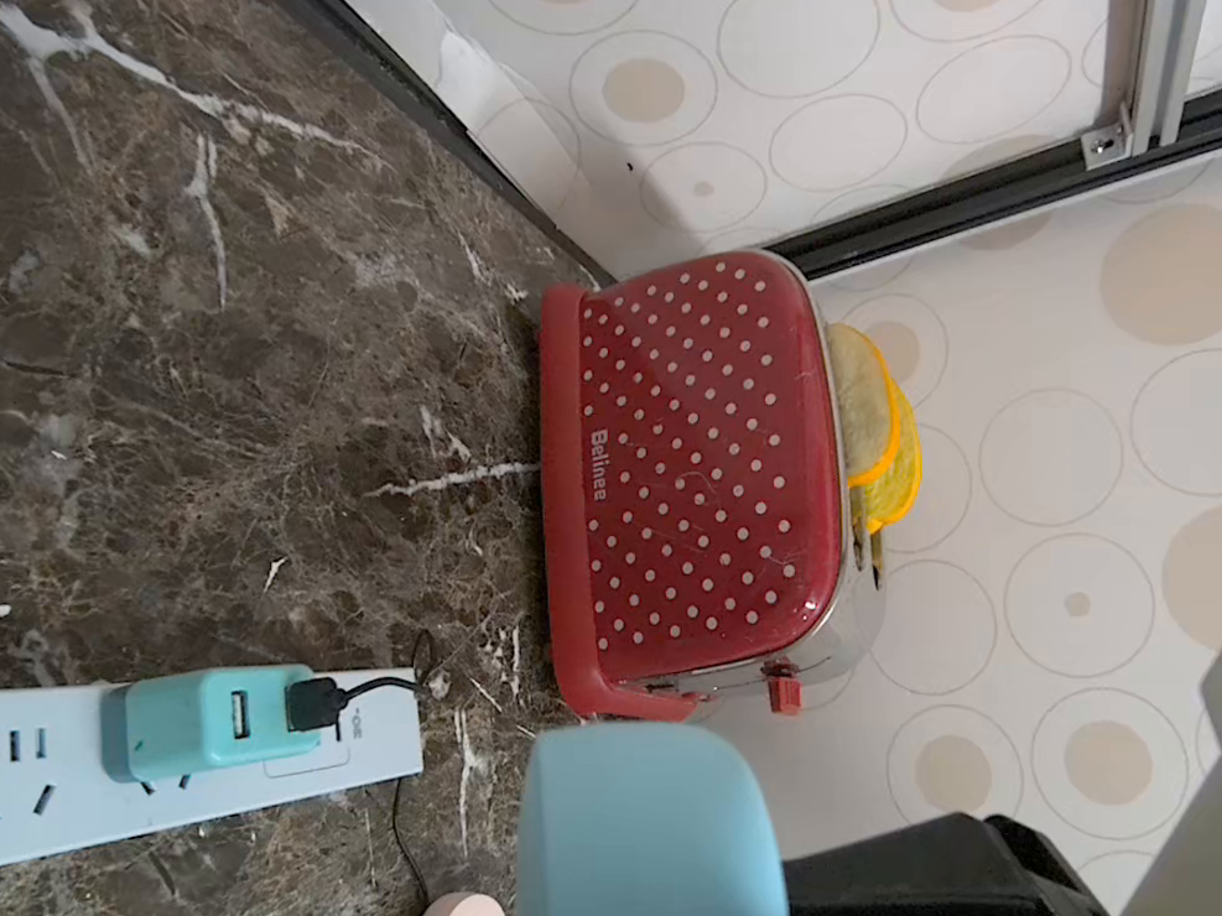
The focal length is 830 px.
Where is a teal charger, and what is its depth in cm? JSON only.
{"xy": [208, 718], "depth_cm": 22.6}
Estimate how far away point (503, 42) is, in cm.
54.3
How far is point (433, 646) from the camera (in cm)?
43.0
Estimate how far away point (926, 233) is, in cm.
70.8
